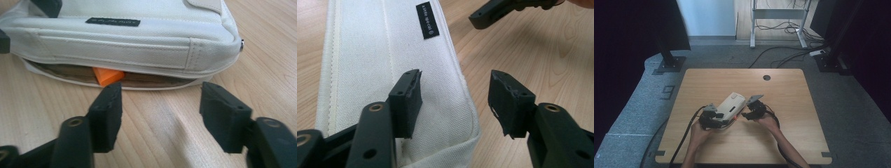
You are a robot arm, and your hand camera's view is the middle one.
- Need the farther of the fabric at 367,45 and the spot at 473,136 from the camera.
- The fabric at 367,45 is deeper.
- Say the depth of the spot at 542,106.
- Around 7.3 centimeters.
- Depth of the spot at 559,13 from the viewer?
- It's roughly 30.3 centimeters from the lens.
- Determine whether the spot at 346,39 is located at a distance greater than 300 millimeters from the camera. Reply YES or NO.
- NO
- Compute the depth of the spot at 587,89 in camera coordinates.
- About 21.3 centimeters.
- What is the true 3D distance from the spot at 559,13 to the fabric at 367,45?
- Roughly 35.7 centimeters in a straight line.
